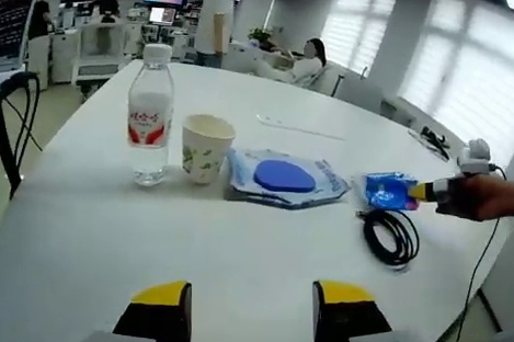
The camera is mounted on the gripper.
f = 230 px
Q1. Imagine showing someone this image flipped left-to-right; which object would they see farther right, the paper cup or the blue lid?
A1. The paper cup.

Q2. Which direction, left or right from the camera's perspective, does the paper cup travel if someone pushes it directly toward the blue tissue packet @ column 316, row 187?
A2. Right.

